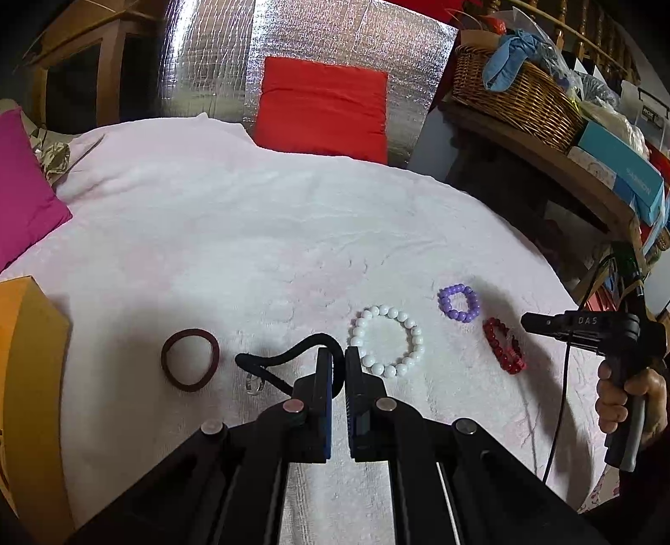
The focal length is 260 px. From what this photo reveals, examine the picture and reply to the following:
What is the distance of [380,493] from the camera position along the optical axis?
115 mm

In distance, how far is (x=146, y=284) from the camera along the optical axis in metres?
0.19

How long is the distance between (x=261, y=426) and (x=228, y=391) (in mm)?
104

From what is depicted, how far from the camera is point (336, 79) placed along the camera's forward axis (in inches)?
25.49

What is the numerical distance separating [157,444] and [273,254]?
198 mm

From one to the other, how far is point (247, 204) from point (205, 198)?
66mm

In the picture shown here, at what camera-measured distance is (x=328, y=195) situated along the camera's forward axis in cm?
38.6

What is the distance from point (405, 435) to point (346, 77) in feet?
2.93

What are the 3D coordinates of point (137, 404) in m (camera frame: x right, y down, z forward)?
(-0.132, 0.086, 0.119)

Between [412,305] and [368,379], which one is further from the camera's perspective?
[412,305]

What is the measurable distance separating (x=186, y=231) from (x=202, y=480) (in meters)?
0.27

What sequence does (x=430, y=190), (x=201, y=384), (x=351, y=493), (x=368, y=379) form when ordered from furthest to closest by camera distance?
1. (x=430, y=190)
2. (x=201, y=384)
3. (x=351, y=493)
4. (x=368, y=379)

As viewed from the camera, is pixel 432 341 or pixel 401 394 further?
pixel 432 341

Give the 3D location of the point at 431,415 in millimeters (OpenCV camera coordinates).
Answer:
(71, 104, 161)

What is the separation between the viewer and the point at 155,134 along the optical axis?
37.3cm

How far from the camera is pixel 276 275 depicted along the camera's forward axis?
0.765 feet

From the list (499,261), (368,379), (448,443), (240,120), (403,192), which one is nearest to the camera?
(448,443)

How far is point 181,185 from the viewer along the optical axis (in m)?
0.34

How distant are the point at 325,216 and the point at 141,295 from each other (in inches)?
9.26

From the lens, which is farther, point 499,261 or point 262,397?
point 499,261

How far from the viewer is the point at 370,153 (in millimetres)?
696

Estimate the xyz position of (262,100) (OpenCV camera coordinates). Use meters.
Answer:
(-0.209, -0.506, 0.618)

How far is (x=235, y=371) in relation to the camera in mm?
162
